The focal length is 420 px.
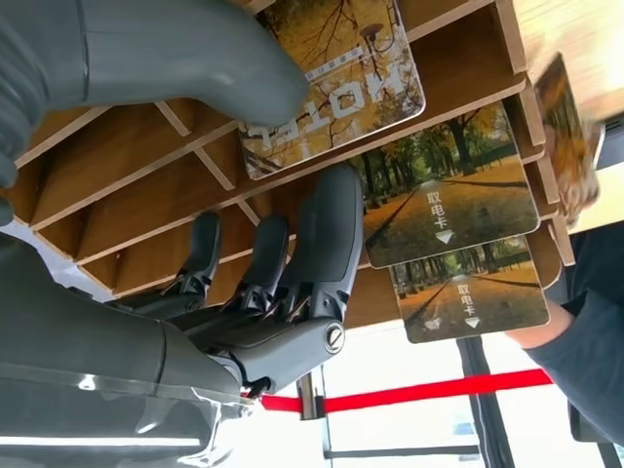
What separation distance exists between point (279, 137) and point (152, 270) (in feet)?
0.26

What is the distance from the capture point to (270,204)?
0.12m

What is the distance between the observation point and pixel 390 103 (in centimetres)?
7.6

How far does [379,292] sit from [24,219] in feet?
0.37

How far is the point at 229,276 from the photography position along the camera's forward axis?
0.460 feet

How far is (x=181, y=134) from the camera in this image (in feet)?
0.31

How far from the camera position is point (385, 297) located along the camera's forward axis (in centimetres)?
13.7

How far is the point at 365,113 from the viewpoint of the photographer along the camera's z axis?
0.255ft

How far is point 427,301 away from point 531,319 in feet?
0.09

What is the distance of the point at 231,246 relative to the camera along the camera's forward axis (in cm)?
13.0

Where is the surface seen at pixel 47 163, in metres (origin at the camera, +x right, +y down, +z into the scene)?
(-0.084, -0.022, 0.126)

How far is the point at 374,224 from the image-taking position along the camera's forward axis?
10.4 centimetres

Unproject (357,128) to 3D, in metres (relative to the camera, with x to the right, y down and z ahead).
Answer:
(0.008, -0.019, 0.078)

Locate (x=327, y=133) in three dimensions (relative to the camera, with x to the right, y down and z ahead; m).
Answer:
(0.003, -0.019, 0.080)

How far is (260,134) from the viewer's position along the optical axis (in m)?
0.08

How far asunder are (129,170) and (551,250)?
0.369 feet
